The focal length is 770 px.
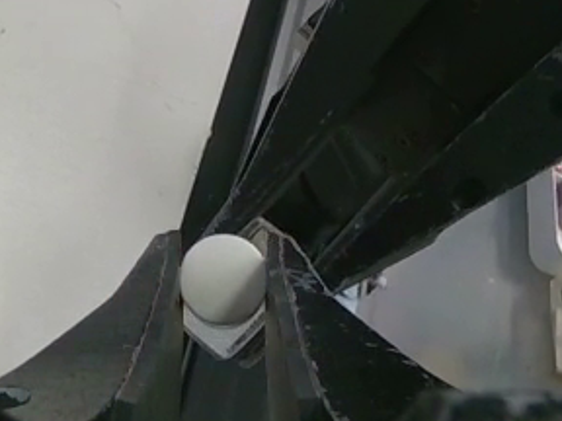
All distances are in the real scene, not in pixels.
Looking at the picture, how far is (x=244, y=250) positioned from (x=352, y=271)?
75 mm

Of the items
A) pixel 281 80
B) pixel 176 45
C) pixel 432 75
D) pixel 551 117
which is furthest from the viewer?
pixel 281 80

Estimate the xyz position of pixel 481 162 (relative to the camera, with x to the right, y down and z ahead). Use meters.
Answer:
(0.047, -0.012, 0.183)

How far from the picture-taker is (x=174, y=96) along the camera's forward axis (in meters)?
0.62

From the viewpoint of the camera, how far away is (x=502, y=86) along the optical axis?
0.602ft

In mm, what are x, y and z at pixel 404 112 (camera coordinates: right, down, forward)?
(31, -25, 196)

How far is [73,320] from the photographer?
50.7 centimetres

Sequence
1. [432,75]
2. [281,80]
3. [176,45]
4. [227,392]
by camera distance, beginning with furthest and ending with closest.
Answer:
[281,80] → [176,45] → [227,392] → [432,75]

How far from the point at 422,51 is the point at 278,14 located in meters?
0.56

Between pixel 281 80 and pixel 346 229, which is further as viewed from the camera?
pixel 281 80

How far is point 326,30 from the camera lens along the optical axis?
186 millimetres

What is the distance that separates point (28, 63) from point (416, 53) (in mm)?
436

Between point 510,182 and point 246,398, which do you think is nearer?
point 510,182

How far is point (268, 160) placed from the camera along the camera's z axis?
20.1cm

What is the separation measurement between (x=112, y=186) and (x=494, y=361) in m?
0.39

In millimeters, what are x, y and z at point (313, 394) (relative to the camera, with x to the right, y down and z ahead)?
(3, 18, 76)

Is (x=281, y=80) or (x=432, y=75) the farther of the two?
(x=281, y=80)

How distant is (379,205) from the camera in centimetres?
19.7

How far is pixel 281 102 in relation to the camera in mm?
197

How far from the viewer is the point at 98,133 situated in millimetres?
570

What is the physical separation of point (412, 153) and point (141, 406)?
13.7 cm

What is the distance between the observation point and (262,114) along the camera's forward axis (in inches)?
26.41

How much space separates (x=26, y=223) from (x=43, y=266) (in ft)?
0.10
